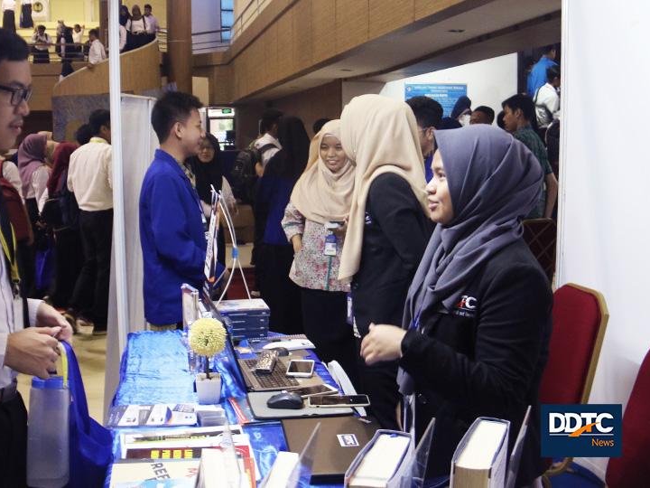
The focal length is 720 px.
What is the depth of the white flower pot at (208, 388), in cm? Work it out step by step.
Opposite edges: (209, 372), (209, 404)
Physical size ≈ 8.8 cm
Size in the image = 404 - 372 = 32 px
Distance = focal length × physical size / size in the image = 720 × 8.8 / 32 = 198.0 cm
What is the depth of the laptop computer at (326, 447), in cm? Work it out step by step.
Opposite edges: (281, 427), (377, 427)
Physical size ≈ 21.7 cm
Size in the image = 377 - 281 = 96 px
Distance = focal length × physical size / size in the image = 720 × 21.7 / 96 = 162.8 cm
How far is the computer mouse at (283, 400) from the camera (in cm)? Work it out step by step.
Opposite edges: (267, 401), (303, 401)
Physical size ≈ 9.4 cm
Size in the image = 303 - 267 = 36 px
Distance = focal length × physical size / size in the image = 720 × 9.4 / 36 = 188.0 cm
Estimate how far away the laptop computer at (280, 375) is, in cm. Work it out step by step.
Opposite edges: (241, 375), (319, 376)
Physical size ≈ 22.7 cm
Size in the image = √((319 - 241)² + (376 - 375)²) = 78 px
Distance = focal length × physical size / size in the image = 720 × 22.7 / 78 = 209.5 cm
